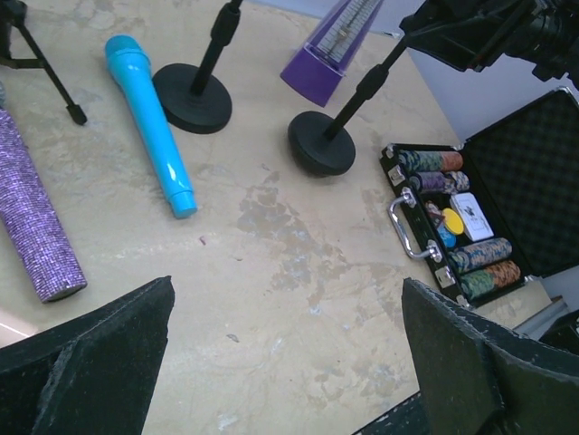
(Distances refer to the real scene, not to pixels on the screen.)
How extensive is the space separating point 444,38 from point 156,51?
37.8cm

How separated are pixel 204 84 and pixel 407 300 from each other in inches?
17.57

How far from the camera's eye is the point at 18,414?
0.069 metres

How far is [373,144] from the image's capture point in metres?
0.698

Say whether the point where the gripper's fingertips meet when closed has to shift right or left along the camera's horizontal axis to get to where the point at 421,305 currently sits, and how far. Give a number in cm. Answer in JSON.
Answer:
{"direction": "right", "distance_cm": 4.3}

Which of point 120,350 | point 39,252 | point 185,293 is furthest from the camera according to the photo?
point 185,293

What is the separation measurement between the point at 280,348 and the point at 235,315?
6.3 cm

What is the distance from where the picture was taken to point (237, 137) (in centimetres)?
54.5

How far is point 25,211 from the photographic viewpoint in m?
0.336

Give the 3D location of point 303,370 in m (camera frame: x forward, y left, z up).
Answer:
(0.430, -0.016, -0.170)

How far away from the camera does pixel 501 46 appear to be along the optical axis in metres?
0.396

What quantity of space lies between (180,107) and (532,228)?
0.641 meters

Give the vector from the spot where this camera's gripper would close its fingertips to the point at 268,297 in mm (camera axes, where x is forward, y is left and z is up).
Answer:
(304, 23, -67)

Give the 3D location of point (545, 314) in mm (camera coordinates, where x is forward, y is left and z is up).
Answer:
(713, -489, -186)

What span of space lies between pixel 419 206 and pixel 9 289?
531 millimetres

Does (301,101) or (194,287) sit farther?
(301,101)

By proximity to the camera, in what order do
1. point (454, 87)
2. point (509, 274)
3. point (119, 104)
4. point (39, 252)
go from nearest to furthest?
point (39, 252) → point (119, 104) → point (509, 274) → point (454, 87)

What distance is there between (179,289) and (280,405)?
0.523 feet

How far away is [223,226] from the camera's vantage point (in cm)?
46.9

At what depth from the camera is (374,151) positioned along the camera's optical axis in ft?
2.258

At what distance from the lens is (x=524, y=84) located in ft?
2.526

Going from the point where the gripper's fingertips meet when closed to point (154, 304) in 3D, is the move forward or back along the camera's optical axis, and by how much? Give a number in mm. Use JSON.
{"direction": "back", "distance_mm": 20}

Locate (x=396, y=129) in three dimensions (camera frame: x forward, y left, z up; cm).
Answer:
(76.1, -21.3, 17.4)

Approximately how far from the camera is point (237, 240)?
1.535ft

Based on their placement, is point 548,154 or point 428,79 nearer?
point 548,154

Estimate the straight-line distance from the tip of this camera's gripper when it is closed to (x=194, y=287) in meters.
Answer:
0.289

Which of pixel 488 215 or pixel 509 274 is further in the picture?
pixel 488 215
